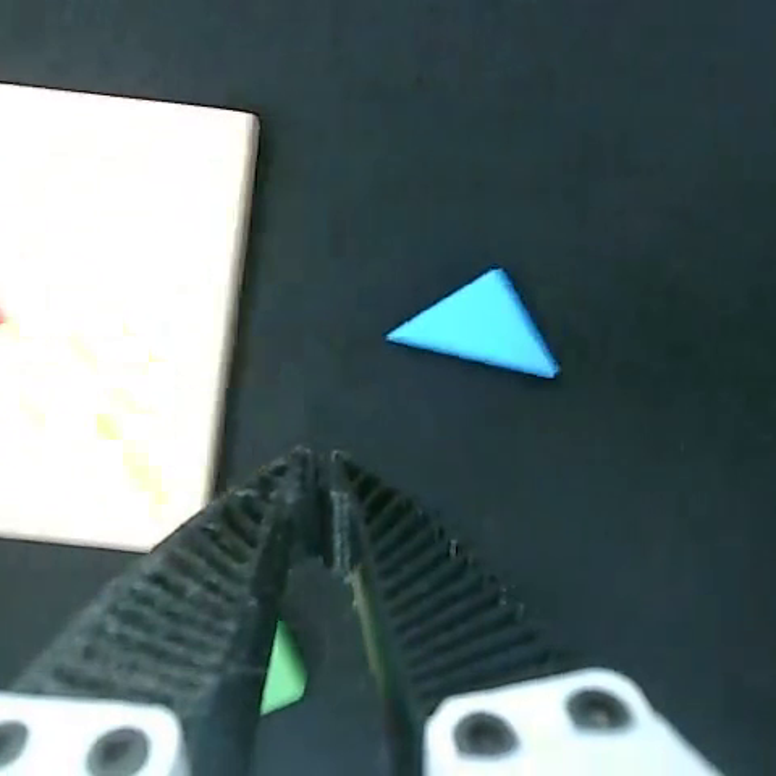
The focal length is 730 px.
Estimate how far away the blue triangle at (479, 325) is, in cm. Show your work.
True size ≈ 2.6 cm
Opposite edges: (471, 362), (493, 269)
Size in the image = √((493 − 471)² + (362 − 269)²) = 96 px
Distance = focal length × true size / size in the image = 730 × 2.6 / 96 = 19.8 cm
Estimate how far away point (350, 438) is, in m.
0.22
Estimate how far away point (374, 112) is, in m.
0.20
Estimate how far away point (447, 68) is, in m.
0.20
